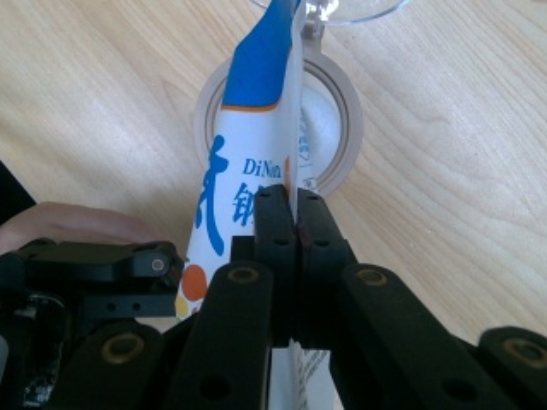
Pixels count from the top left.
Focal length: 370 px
<question>Which one is less deep in the scene, point (440, 304) or point (38, 313)?</question>
<answer>Point (38, 313)</answer>
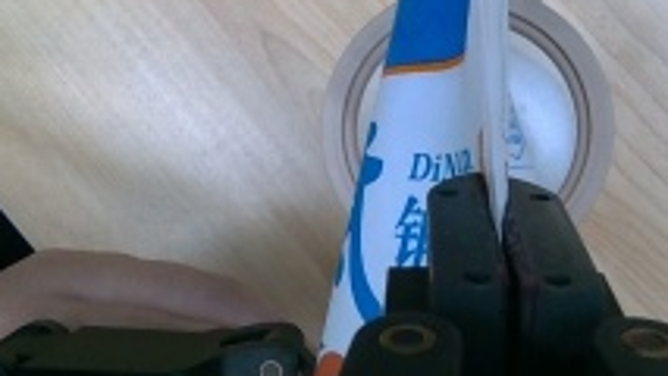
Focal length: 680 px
<question>Which one is less deep in the scene, point (635, 336) or point (67, 29)?</question>
<answer>Point (635, 336)</answer>
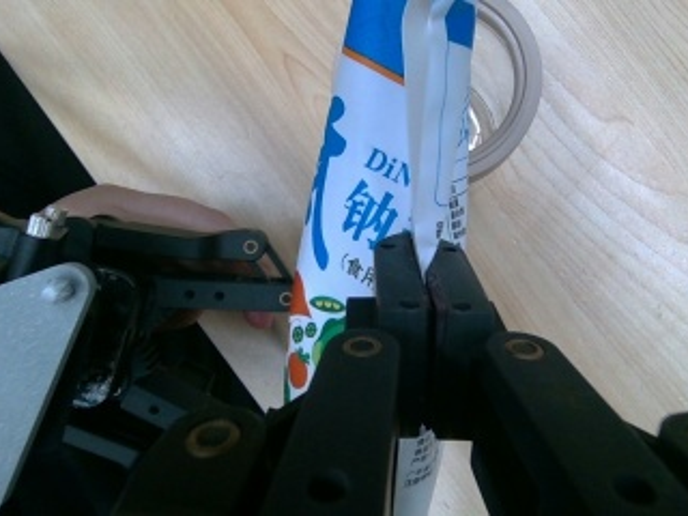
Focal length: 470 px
<question>Which one is less deep in the scene, the bag at (377, 162) or point (540, 304)?</question>
<answer>The bag at (377, 162)</answer>
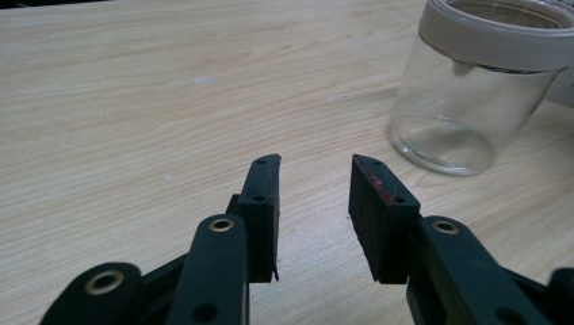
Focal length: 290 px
<question>Which one is less deep in the scene, point (115, 100) or point (98, 136)?</question>
<answer>Point (98, 136)</answer>
